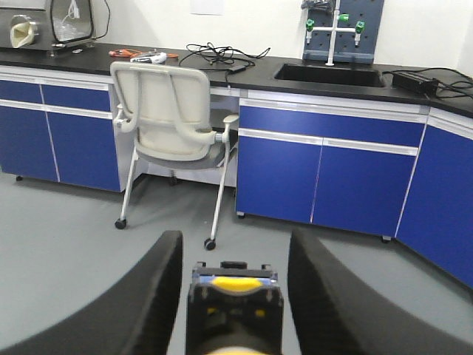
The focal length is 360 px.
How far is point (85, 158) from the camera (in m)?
2.027
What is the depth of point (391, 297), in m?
1.519
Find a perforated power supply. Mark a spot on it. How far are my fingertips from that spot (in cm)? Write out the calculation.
Where the fingertips would meet: pixel (235, 257), depth ≈ 12.0 cm
Perforated power supply: pixel (412, 81), depth ≈ 155.9 cm
Ahead = object depth - fingertip depth = 155.9 - 12.0 = 143.9 cm
Right of the fingertips ≈ 75.3 cm
Down from the fingertips ≈ -39.0 cm
Straight-line distance = √(ahead² + right² + down²) = √(143.9² + 75.3² + (-39.0)²) = 167.0 cm
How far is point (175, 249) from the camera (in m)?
0.103
